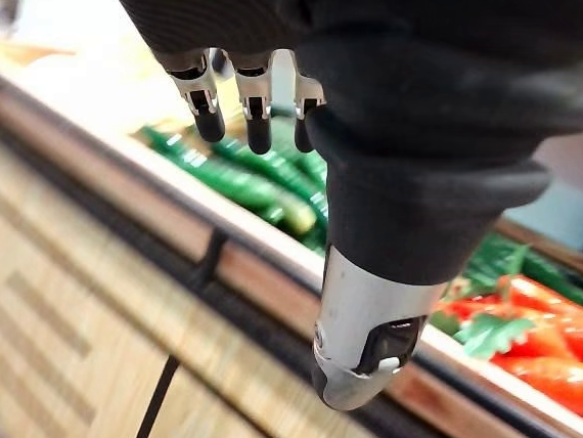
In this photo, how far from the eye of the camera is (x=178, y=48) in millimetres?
90

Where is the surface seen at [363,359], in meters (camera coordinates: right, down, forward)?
(0.019, 0.038, 0.083)

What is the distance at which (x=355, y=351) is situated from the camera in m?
0.083

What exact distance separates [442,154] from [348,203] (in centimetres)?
2.0

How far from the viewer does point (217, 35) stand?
3.21 inches

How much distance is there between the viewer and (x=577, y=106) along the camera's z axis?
0.050m

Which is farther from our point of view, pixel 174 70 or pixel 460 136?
pixel 174 70

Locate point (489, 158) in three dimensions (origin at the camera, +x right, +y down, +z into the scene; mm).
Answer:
(35, -11, 55)

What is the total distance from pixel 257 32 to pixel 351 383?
98 millimetres

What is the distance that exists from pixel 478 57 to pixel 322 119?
2.8 cm

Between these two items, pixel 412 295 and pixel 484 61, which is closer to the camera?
pixel 484 61

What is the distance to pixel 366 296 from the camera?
0.073m

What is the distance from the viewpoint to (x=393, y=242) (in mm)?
64

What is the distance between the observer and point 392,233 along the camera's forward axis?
0.063 meters

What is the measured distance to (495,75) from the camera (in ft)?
0.148

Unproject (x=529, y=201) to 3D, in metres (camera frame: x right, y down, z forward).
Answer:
(0.045, -0.003, 0.059)

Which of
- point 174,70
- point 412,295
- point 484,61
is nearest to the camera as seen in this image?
point 484,61

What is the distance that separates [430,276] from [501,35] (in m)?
0.046

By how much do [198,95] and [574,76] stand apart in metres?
0.147

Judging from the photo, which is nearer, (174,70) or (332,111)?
(332,111)

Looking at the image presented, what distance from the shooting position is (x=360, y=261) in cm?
7.0

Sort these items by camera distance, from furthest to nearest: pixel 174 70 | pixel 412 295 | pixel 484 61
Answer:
1. pixel 174 70
2. pixel 412 295
3. pixel 484 61
